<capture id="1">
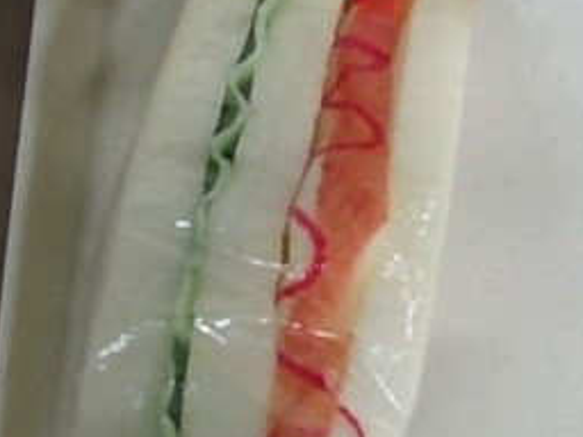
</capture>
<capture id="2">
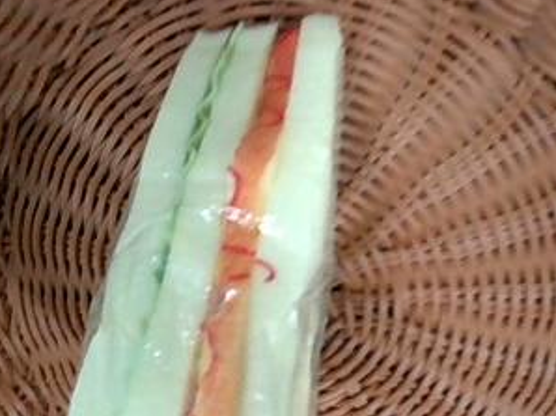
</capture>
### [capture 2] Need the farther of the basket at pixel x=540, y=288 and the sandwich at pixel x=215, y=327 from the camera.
basket

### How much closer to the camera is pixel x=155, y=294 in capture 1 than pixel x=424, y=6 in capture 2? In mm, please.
106

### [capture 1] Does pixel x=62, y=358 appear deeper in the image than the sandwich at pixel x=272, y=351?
Yes.

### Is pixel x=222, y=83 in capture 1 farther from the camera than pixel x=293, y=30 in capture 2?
No.

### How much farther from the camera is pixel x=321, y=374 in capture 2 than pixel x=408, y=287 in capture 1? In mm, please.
127

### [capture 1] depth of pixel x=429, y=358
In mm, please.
196

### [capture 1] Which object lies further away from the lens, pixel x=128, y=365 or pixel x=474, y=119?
pixel x=474, y=119

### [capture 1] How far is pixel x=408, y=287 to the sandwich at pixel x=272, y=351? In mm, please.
22

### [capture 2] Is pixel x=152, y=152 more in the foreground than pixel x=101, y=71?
Yes.

